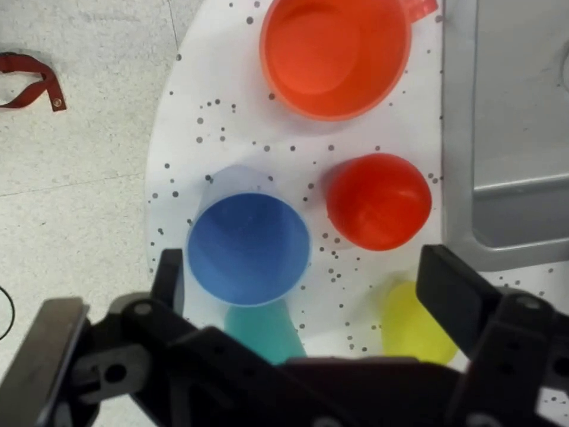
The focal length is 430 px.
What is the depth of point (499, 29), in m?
0.26
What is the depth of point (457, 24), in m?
0.20
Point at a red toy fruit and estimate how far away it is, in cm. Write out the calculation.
Location: (379, 201)
Edge pixels: (333, 225), (424, 178)
Apparent size = √((424 - 333)² + (225 - 178)²) = 102 px
True size ≈ 4.5 cm
Distance from the camera = focal length · true size / apparent size = 430 · 4.5 / 102 = 19.0 cm
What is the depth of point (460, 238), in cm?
22.8
